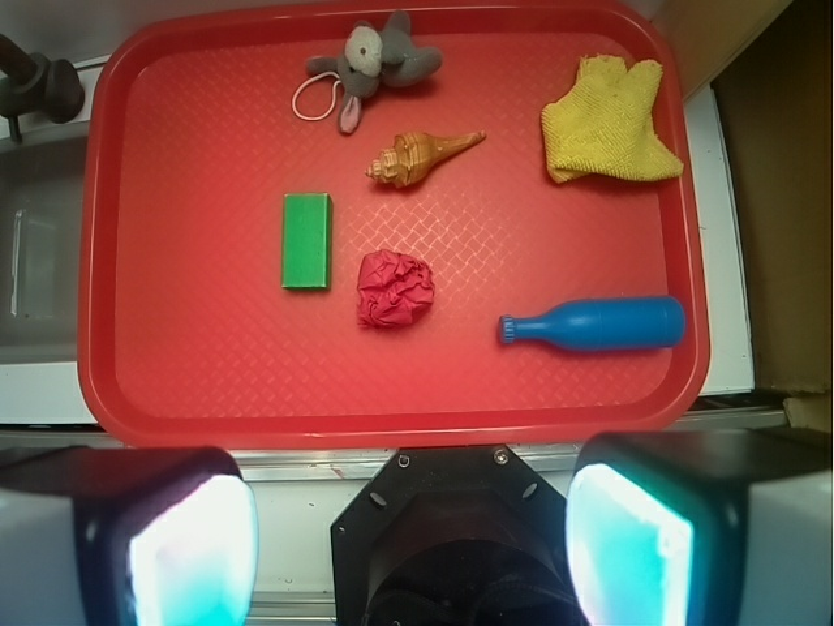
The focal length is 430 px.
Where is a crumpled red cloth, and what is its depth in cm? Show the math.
Location: (395, 288)
Endpoints: (357, 289), (434, 289)
Size in the image = 434 − 357 = 77 px
True size ≈ 4.9 cm
Distance from the camera = focal length × true size ÷ size in the image = 430 × 4.9 ÷ 77 = 27.4 cm
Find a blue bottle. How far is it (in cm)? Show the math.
Location: (600, 324)
Endpoints: (500, 329), (685, 321)
Size in the image = √((685 − 500)² + (329 − 321)²) = 185 px
True size ≈ 11.4 cm
Distance from the camera = focal length × true size ÷ size in the image = 430 × 11.4 ÷ 185 = 26.5 cm
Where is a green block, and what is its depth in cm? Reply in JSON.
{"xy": [306, 240], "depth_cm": 28.4}
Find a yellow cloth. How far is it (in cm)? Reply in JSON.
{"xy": [610, 119], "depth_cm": 27.4}
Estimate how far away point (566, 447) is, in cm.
27.6
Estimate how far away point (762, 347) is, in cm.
27.6
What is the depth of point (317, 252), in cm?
28.3
